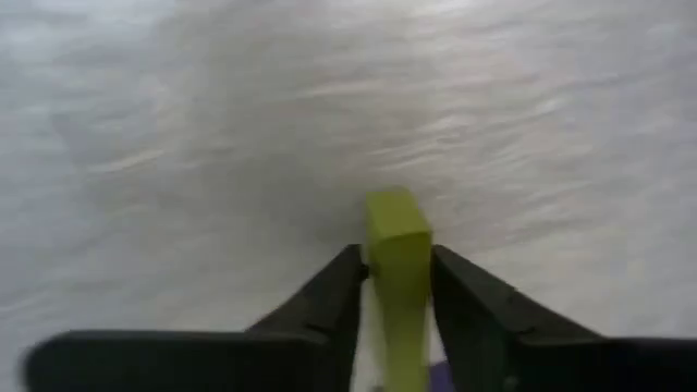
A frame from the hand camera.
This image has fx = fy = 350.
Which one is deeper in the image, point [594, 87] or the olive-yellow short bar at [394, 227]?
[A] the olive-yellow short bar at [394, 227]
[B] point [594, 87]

[B] point [594, 87]

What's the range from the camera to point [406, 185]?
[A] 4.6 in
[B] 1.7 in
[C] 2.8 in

[A] 4.6 in

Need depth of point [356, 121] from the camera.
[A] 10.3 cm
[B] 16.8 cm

[A] 10.3 cm

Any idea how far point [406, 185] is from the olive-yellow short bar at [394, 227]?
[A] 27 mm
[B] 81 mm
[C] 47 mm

[A] 27 mm

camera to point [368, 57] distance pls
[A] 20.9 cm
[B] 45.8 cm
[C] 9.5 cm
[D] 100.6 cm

[C] 9.5 cm

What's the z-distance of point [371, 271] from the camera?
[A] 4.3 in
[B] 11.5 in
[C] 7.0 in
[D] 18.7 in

[A] 4.3 in

